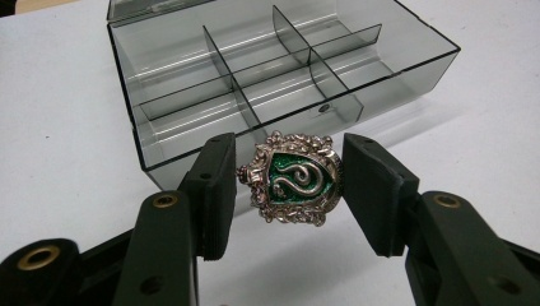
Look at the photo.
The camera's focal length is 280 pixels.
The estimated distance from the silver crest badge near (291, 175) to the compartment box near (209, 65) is 0.157 meters.
